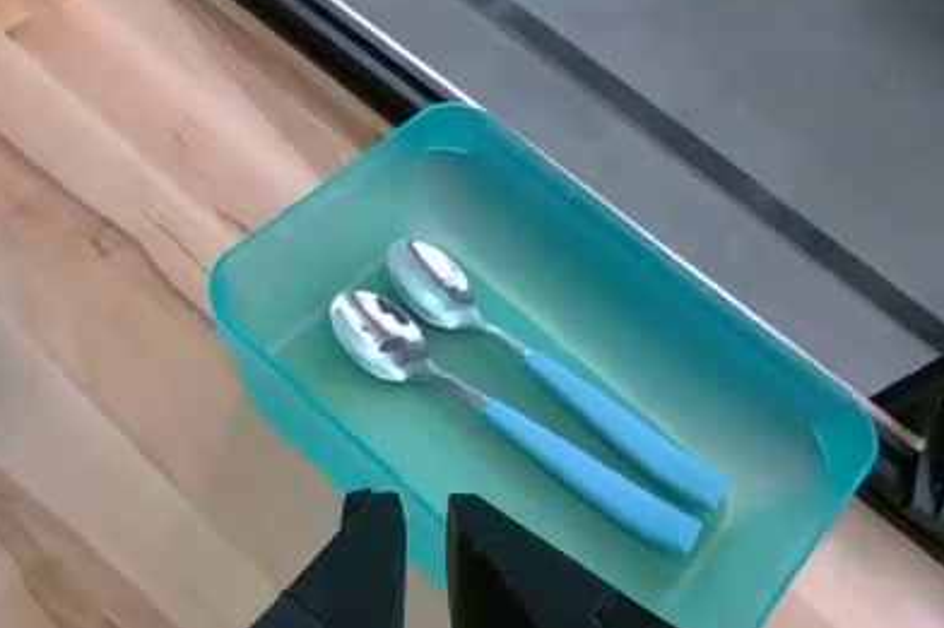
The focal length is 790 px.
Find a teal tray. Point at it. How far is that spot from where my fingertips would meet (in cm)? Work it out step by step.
Where the fingertips would meet: at (442, 537), depth ≈ 10.9 cm
Teal tray: at (757, 386), depth ≈ 26.5 cm
Ahead = object depth - fingertip depth = 26.5 - 10.9 = 15.6 cm
Right of the fingertips ≈ 12.2 cm
Down from the fingertips ≈ -2.4 cm
Straight-line distance = √(ahead² + right² + down²) = √(15.6² + 12.2² + (-2.4)²) = 19.9 cm
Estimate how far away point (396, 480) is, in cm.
21.9
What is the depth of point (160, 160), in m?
0.336
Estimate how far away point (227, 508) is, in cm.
27.4
